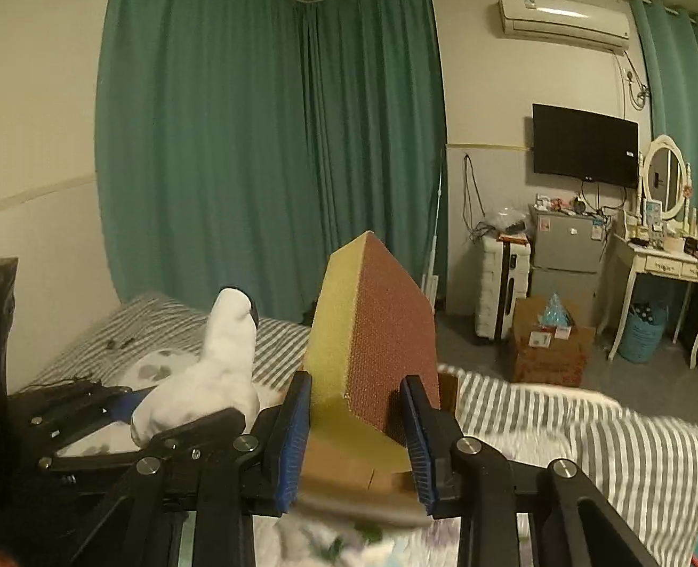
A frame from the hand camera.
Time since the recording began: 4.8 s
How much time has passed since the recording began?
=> 4.8 seconds have passed since the recording began.
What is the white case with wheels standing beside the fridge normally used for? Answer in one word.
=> Travel
Quick check: how far is the point at <208, 237> from the sponge at <370, 347>? I need it in m.
=> 1.49 meters.
Find the real distance, not the image one, between the floor box at <550, 344> and the point at <616, 318>. I need it in m.
=> 0.78 meters.
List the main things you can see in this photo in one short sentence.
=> There is a gripper, a sponge-like block, a bed, green curtains, a TV, a small fridge, a suitcase, a cardboard box and a dressing table with a mirror.
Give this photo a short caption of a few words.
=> Gripper holding a two-tone block in a bedroom
Compute the depth of the point at <207, 309> in camera coordinates. I need it in m.
=> 1.46 meters.
Which sits in front relative to the camera, the sponge at <370, 347> or the floor box at <550, 344>?
=> The sponge.
